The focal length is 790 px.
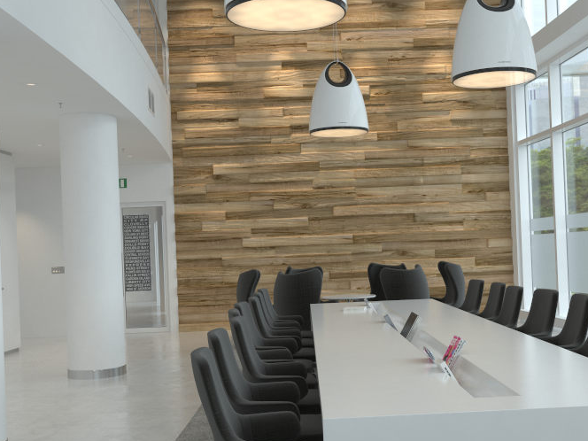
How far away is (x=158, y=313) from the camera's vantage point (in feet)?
47.8

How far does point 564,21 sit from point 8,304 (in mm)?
9159

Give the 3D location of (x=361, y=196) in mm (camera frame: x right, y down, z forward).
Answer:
(1242, -445, 14337)

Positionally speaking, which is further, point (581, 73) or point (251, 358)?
point (581, 73)

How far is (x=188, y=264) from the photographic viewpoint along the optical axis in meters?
14.5

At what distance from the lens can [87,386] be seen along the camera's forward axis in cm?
869

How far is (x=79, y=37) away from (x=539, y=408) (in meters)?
5.63

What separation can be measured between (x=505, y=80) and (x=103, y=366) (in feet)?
18.2

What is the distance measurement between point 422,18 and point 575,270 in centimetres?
546

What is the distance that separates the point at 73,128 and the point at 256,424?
647 centimetres

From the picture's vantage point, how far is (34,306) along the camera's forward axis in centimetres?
1457

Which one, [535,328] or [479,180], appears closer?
[535,328]

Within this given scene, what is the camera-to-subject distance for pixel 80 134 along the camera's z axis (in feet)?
30.6

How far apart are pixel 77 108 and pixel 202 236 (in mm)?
5597

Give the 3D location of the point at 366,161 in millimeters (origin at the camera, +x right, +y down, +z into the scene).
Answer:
(1324, -1076, 14352)

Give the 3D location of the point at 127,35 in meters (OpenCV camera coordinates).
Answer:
(-1.94, -2.16, 9.42)

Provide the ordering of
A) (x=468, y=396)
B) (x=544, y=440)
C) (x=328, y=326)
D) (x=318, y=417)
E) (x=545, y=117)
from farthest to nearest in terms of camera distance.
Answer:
1. (x=545, y=117)
2. (x=328, y=326)
3. (x=318, y=417)
4. (x=468, y=396)
5. (x=544, y=440)

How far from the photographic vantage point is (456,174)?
14.2m

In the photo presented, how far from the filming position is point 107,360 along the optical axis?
928 centimetres

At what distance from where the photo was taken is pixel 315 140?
47.2 feet

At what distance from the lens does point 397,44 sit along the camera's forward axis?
14376 millimetres

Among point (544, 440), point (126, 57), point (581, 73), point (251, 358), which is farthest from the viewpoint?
point (581, 73)

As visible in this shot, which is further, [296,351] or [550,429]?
[296,351]
